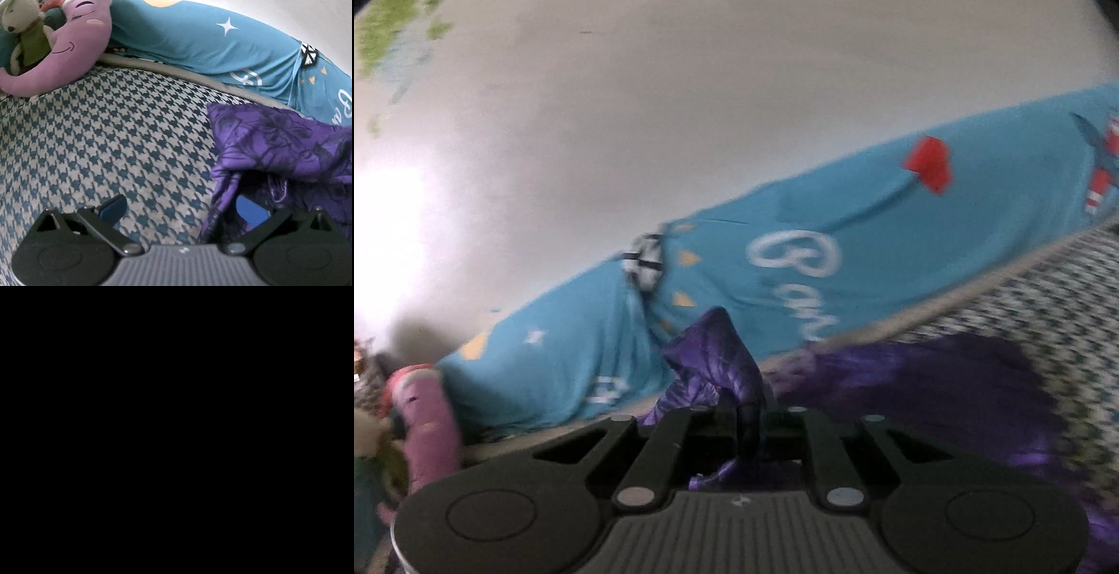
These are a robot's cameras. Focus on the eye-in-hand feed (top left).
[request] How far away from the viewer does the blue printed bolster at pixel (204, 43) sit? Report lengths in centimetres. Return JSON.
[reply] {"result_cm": 34.3}
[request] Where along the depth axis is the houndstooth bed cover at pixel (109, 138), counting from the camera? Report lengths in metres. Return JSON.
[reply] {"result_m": 0.241}
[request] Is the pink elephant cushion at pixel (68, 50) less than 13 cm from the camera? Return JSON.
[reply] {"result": false}
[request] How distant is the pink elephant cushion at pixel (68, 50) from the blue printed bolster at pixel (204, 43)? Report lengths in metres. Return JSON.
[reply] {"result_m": 0.277}
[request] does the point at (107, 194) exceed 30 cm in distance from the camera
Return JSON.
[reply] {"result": false}
